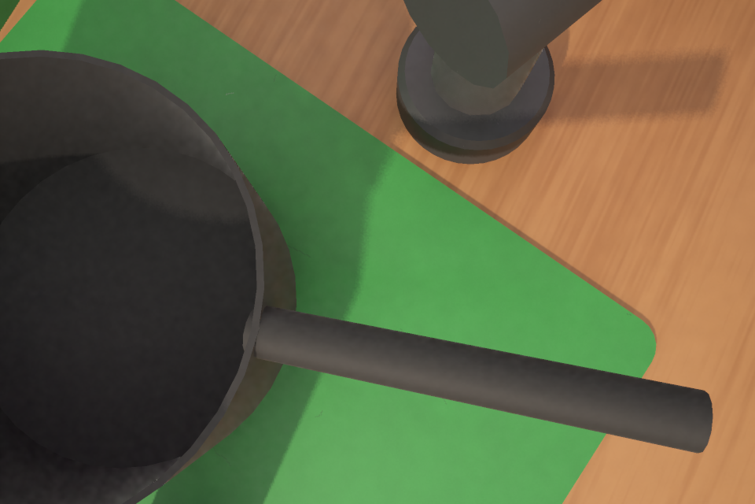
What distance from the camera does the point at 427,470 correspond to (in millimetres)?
334

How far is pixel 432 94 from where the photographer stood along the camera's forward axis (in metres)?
0.334

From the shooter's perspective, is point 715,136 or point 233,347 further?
point 715,136

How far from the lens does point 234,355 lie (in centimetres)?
34.0

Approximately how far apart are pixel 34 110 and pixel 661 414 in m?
0.313

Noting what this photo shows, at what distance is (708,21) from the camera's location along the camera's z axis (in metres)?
0.378

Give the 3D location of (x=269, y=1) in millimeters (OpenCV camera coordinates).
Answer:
(-70, -162, 380)

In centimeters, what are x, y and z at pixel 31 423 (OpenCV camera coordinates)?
(-19.8, 9.8, 33.5)

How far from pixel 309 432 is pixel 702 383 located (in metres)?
0.232

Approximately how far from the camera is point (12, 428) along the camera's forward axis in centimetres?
33.0

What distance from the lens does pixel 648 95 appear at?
370mm

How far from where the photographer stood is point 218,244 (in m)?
0.350

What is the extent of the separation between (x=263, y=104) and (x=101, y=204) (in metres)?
0.116

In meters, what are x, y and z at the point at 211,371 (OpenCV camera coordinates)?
(-0.096, 0.069, 0.339)

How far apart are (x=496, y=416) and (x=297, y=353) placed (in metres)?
0.158

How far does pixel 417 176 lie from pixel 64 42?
241 mm

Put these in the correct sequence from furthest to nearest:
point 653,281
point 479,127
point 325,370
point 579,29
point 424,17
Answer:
point 579,29
point 653,281
point 479,127
point 424,17
point 325,370

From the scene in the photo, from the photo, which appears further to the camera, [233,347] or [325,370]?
[233,347]

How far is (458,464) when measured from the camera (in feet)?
1.098

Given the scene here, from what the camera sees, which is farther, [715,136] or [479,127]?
[715,136]

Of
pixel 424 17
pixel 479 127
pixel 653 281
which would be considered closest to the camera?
pixel 424 17

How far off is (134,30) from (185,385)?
226 millimetres

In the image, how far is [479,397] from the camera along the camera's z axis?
0.215 meters
